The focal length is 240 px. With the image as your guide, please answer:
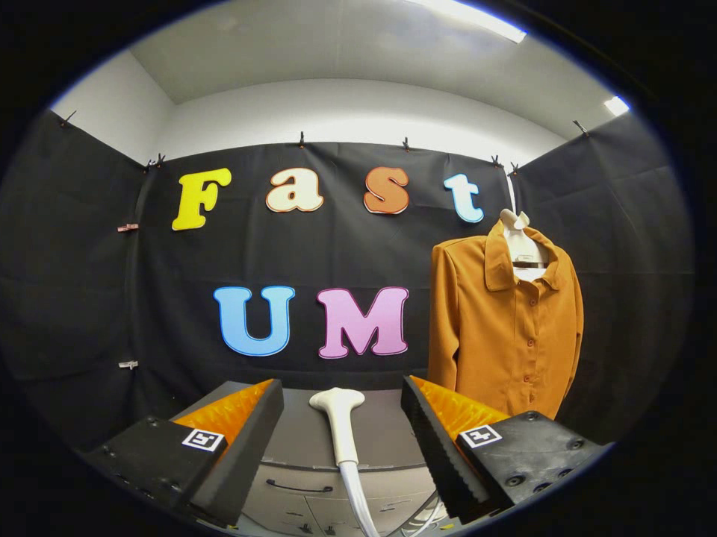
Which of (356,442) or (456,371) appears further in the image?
(456,371)

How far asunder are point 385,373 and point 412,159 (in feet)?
3.693

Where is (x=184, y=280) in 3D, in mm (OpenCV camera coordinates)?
(-708, 50, 814)

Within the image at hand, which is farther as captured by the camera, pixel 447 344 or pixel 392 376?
pixel 392 376

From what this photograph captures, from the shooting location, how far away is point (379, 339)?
0.927m

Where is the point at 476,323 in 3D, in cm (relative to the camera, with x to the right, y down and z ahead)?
(22.6, 11.6, 41.5)

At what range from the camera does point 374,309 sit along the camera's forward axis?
94.1cm

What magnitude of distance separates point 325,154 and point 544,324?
1087 millimetres

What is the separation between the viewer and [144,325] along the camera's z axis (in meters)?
0.744

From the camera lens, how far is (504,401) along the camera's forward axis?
37.1 centimetres

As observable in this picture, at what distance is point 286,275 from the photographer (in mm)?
904

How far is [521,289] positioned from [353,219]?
28.07 inches

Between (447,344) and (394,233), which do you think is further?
(394,233)

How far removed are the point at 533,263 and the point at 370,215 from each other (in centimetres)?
68.2

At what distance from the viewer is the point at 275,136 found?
98.4 cm

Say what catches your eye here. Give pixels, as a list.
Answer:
- black cloth wall (84, 299)
- dark curved handle (299, 488)

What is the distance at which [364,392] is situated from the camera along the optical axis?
0.531 m

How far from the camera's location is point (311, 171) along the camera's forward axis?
3.170ft
